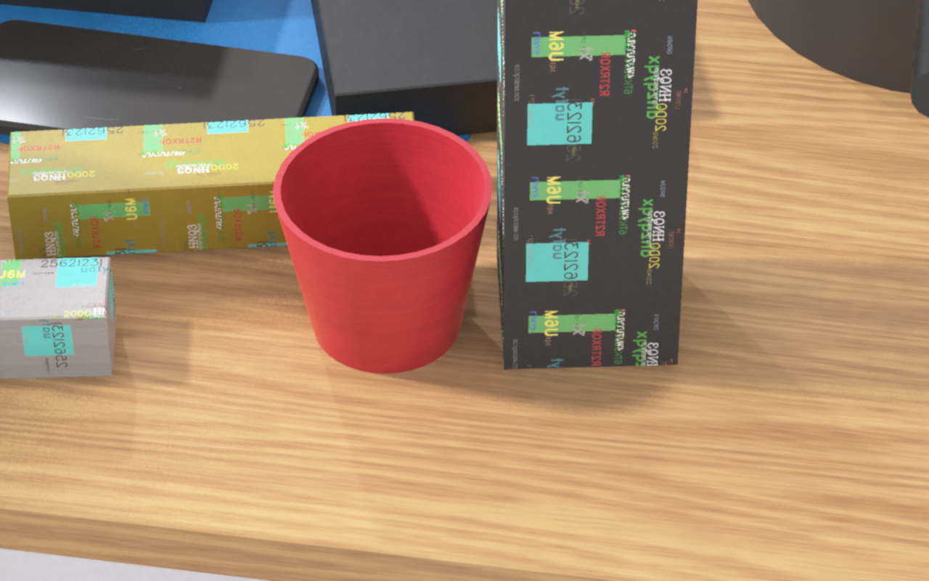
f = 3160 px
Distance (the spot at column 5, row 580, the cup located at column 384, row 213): 1.03 metres
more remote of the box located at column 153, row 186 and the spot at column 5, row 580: the spot at column 5, row 580
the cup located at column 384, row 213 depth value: 1.36 metres
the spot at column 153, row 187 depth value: 1.37 metres
